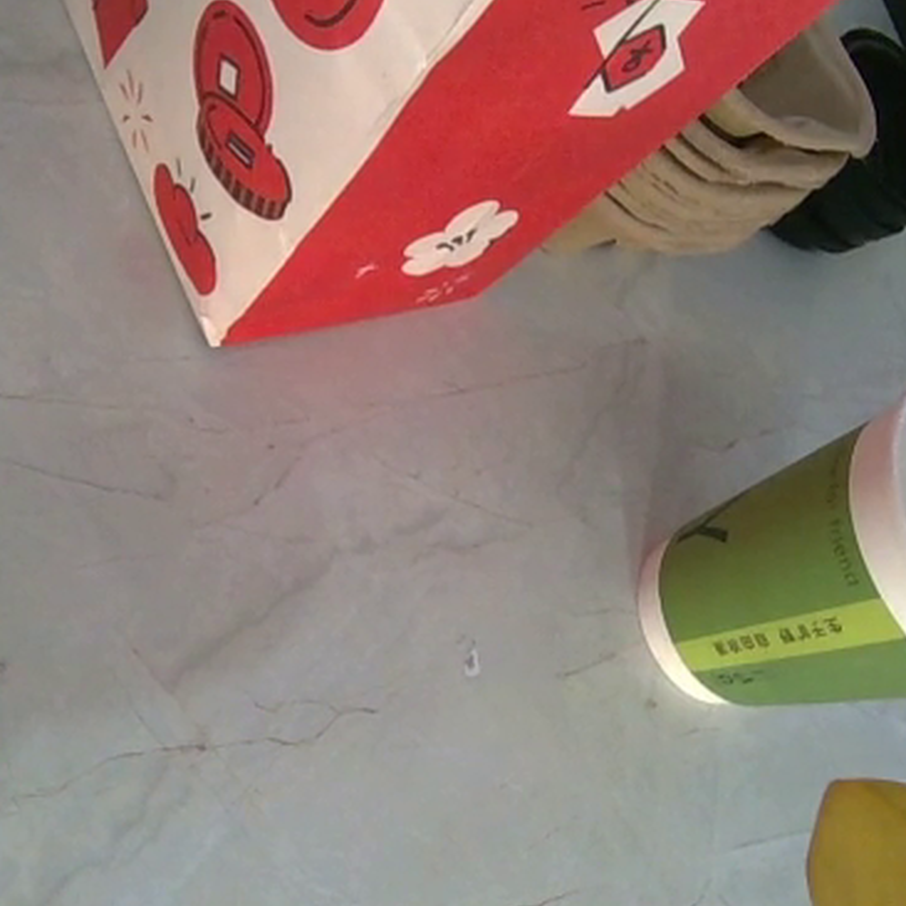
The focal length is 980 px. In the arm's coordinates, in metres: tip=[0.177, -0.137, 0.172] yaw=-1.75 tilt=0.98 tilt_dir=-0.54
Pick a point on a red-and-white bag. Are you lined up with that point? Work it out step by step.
Red-and-white bag: at (392, 73)
Where the gripper would land if it went straight down: (28, 883)
Gap right in the image ≈ 0.030 m
Gap up in the image ≈ 0.151 m
Image right, in the arm's axes = (cos(yaw), sin(yaw)) = (cos(-1.75), sin(-1.75)) = (-0.178, -0.984)
Image up, in the arm's axes = (-sin(yaw), cos(yaw)) = (0.984, -0.178)
Move = gap right · image right + gap up · image up = 0.030 · (-0.178, -0.984) + 0.151 · (0.984, -0.178) = (0.143, -0.056) m
Target = tip + move = (0.177, -0.137) + (0.143, -0.056) = (0.320, -0.193) m
Length of the move = √(0.143² + (-0.056)²) = 0.154 m
Lined up (within 0.02 m)? 0.154 ≥ 0.02, so no
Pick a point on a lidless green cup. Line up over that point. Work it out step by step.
Lidless green cup: at (870, 578)
Where the gripper would land if it went straight down: (28, 883)
Gap right in the image ≈ 0.179 m
Gap up in the image ≈ 0.070 m
Image right, in the arm's axes = (cos(yaw), sin(yaw)) = (cos(-1.75), sin(-1.75)) = (-0.178, -0.984)
Image up, in the arm's axes = (-sin(yaw), cos(yaw)) = (0.984, -0.178)
Move = gap right · image right + gap up · image up = 0.179 · (-0.178, -0.984) + 0.070 · (0.984, -0.178) = (0.037, -0.189) m
Target = tip + move = (0.177, -0.137) + (0.037, -0.189) = (0.214, -0.326) m
Length of the move = √(0.037² + (-0.189)²) = 0.193 m
Lined up before the move (within 0.02 m)? 0.193 ≥ 0.02, so no
